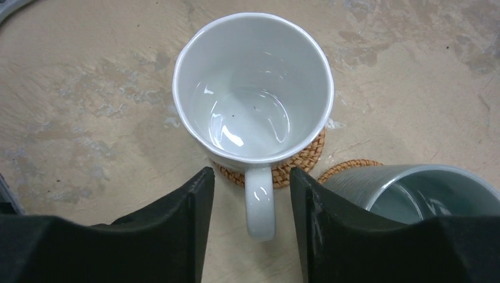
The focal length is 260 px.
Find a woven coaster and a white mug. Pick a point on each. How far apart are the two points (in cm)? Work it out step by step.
Woven coaster: at (307, 160), depth ≈ 22.4 cm
White mug: at (253, 88), depth ≈ 18.1 cm
Gap in the image plane ≈ 7.0 cm
Depth gap = 22.4 - 18.1 = 4.3 cm
Total distance = √(gap in the image plane² + depth gap²) = √(7.0² + 4.3²) = 8.2 cm
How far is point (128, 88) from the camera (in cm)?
23.3
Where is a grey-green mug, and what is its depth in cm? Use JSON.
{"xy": [424, 195], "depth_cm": 18.4}
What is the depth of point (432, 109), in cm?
24.5
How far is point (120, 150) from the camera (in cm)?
22.1
